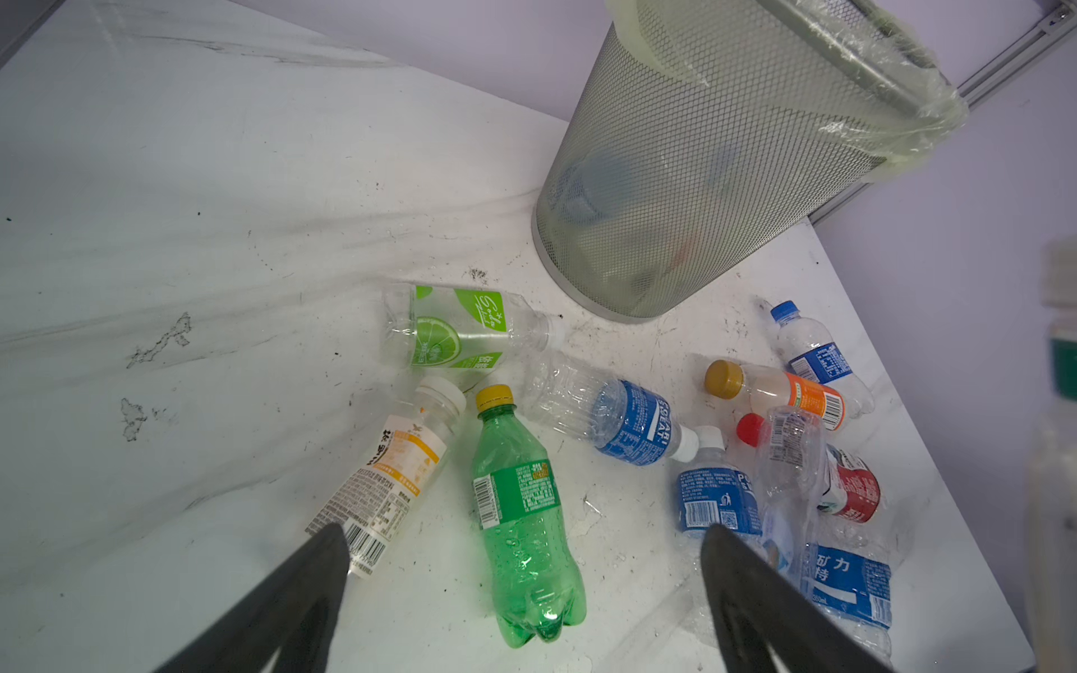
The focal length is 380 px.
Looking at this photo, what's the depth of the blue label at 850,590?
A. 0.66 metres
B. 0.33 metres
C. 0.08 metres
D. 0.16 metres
B.
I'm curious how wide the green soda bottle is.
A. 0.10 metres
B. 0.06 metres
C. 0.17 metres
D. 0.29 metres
B.
